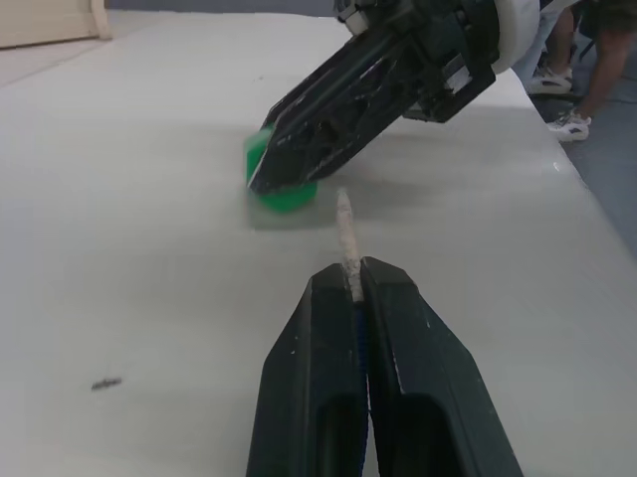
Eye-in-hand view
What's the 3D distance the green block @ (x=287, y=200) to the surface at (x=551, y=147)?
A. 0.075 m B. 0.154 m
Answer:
B
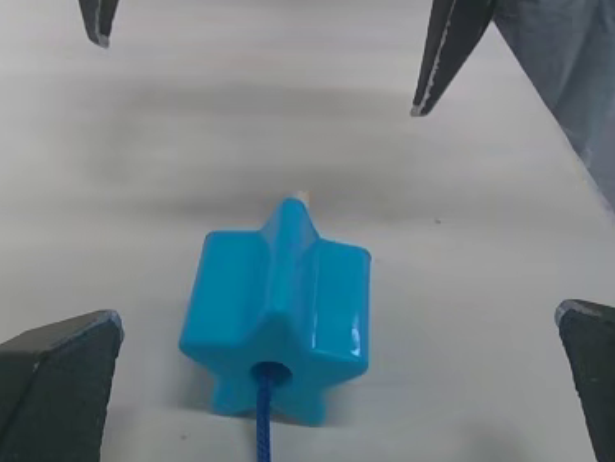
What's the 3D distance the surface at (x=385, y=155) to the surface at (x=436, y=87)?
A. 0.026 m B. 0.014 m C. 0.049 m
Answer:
C
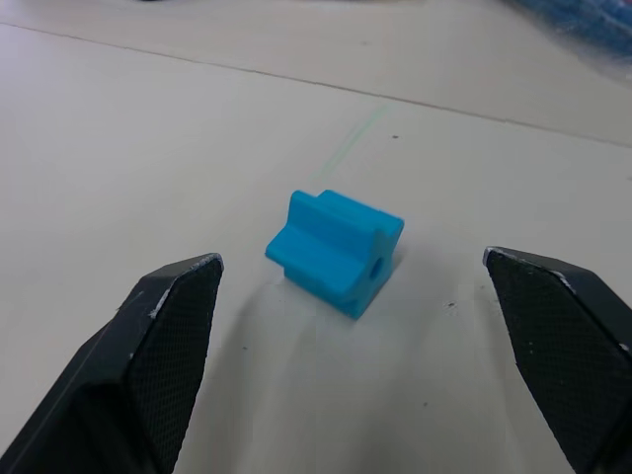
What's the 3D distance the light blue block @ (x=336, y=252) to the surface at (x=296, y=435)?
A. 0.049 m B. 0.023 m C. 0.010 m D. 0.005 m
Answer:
A
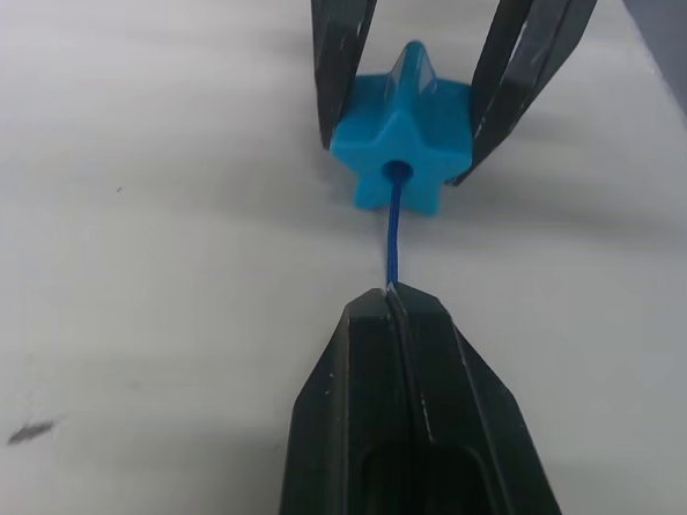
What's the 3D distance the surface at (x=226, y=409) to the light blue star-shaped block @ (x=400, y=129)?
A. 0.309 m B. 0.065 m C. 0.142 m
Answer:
B
